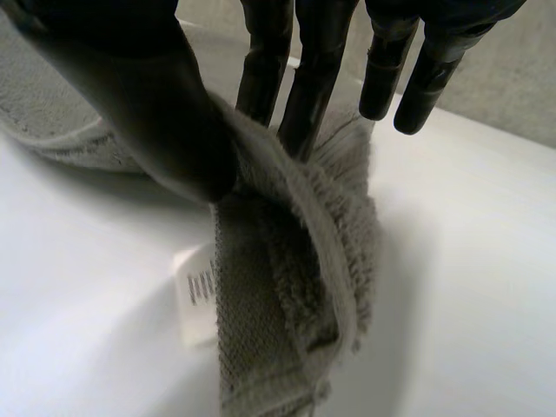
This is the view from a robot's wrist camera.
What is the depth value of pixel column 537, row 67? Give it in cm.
About 49.0 centimeters
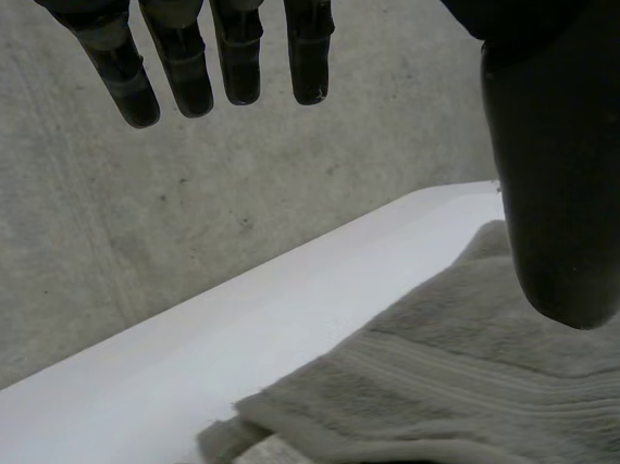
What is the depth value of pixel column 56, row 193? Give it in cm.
About 49.0 centimeters
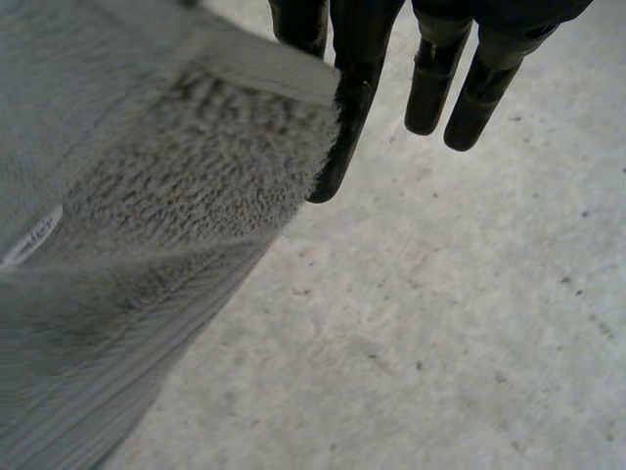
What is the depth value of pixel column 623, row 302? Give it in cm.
About 55.5 centimeters
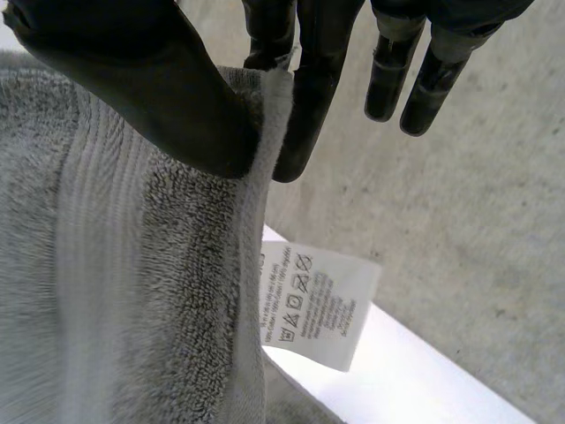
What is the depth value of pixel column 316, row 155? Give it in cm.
About 69.2 centimeters
